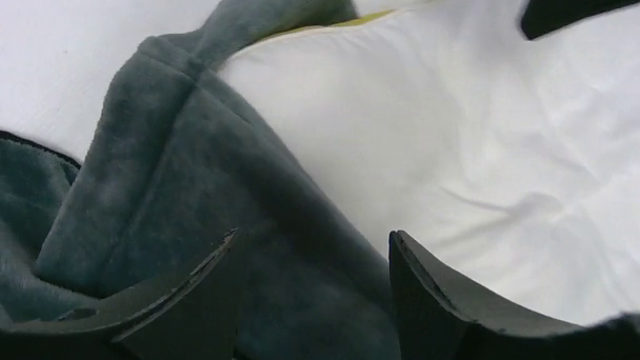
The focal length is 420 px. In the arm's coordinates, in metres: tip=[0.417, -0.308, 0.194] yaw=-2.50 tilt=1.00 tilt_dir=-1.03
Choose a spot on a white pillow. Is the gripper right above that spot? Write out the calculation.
White pillow: at (520, 154)
Where the gripper would land: (304, 235)
Offset right in the picture ~ 0.160 m
Offset up in the picture ~ 0.060 m
Picture right, in the arm's axes = (cos(yaw), sin(yaw)) = (cos(-2.50), sin(-2.50)) = (-0.801, -0.598)
Picture up, in the arm's axes = (-sin(yaw), cos(yaw)) = (0.598, -0.801)
Move = offset right * picture right + offset up * picture up = 0.160 * (-0.801, -0.598) + 0.060 * (0.598, -0.801) = (-0.092, -0.144) m
Goal = tip + move = (0.417, -0.308) + (-0.092, -0.144) = (0.325, -0.452) m
Distance to move = sqrt((-0.092)**2 + (-0.144)**2) = 0.171 m
Lined up (within 0.02 m)? 0.171 >= 0.02, so no
